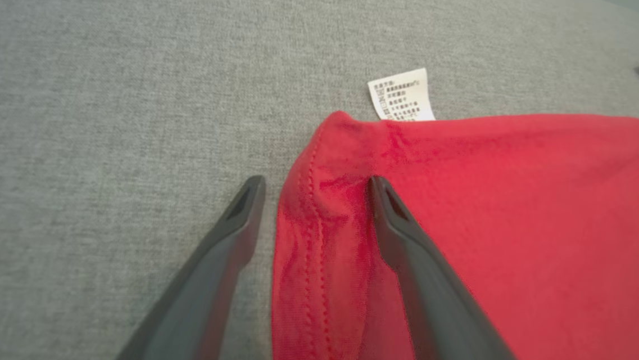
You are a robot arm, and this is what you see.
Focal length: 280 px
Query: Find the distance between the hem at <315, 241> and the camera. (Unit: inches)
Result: 3.7 inches.
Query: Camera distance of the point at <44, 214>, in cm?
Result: 7.9 centimetres.
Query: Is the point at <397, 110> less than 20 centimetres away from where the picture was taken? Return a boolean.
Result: True
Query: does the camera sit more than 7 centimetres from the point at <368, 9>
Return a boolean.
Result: True
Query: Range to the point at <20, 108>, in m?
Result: 0.087 metres.
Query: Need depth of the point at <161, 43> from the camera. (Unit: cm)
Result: 10.7 centimetres.
